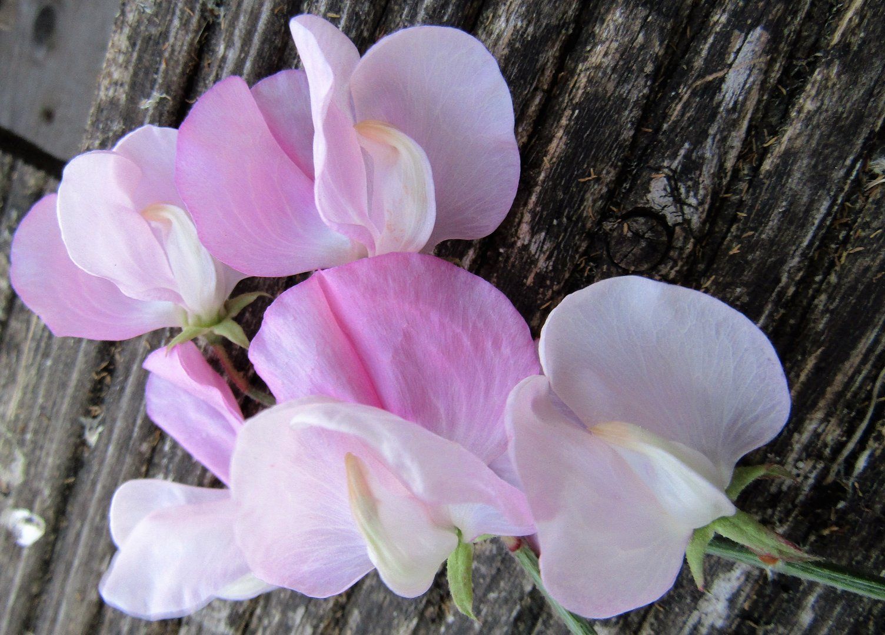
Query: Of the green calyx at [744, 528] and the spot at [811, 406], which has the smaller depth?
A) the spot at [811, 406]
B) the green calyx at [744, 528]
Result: B
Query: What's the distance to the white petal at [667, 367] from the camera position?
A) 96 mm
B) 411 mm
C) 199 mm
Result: A
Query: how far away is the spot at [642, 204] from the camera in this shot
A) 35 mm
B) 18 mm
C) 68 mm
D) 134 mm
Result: D
